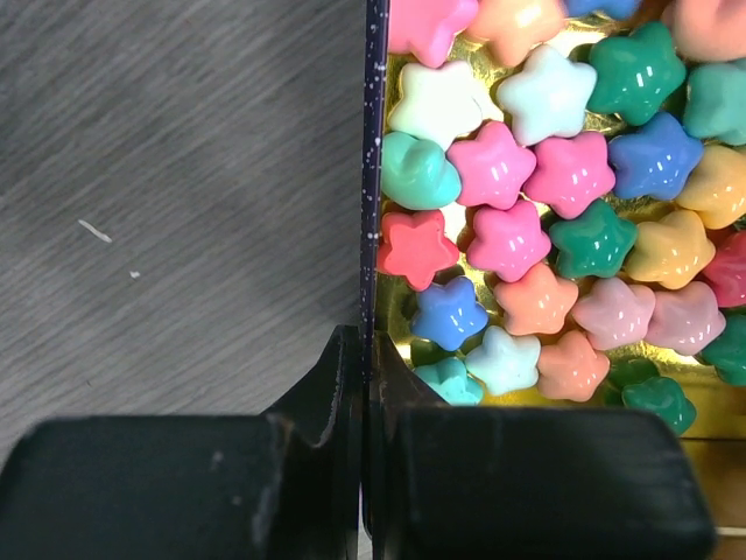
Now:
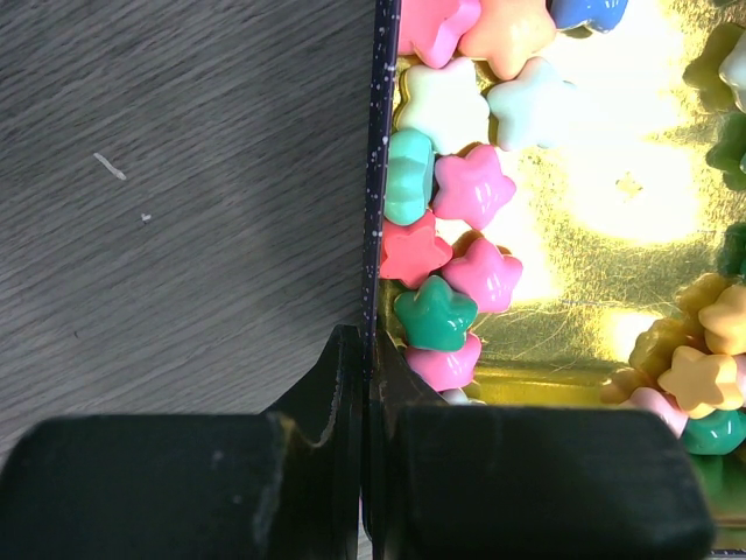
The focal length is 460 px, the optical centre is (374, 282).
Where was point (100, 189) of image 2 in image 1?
[90, 252]
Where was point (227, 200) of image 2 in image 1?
[208, 252]
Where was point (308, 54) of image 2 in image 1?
[266, 105]
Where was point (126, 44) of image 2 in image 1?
[92, 117]
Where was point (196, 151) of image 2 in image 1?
[172, 209]
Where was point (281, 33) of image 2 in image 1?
[237, 88]
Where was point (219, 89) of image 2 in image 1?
[185, 149]
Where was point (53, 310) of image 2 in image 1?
[65, 363]
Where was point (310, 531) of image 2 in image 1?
on the gripper
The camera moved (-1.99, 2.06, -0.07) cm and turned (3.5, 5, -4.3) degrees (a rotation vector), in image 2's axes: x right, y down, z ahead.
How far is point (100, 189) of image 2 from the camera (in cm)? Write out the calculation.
In image 1: (90, 252)
Lens distortion: small
With the camera's turn undone = (90, 252) rotated by (-3.5, -5, 4.3) degrees = (35, 255)
Shift in y = 255 − 189 = 66 px
Pixels from centre = 255 − 282 = -27 px
Depth = (focal length × move down − pixels from centre × move ahead) ÷ shift = (460 × 2.06 − (-27) × (-0.07)) ÷ 66 = (947.6 − 1.89) ÷ 66 = 945.71 ÷ 66 = 14.3 cm
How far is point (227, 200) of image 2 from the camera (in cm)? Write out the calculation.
In image 1: (208, 252)
Lens distortion: small
With the camera's turn undone = (208, 252) rotated by (-3.5, -5, 4.3) degrees = (163, 265)
Shift in y = 265 − 200 = 65 px
Pixels from centre = 265 − 282 = -17 px
Depth = (focal length × move down − pixels from centre × move ahead) ÷ shift = (460 × 2.06 − (-17) × (-0.07)) ÷ 65 = (947.6 − 1.19) ÷ 65 = 946.41 ÷ 65 = 14.6 cm
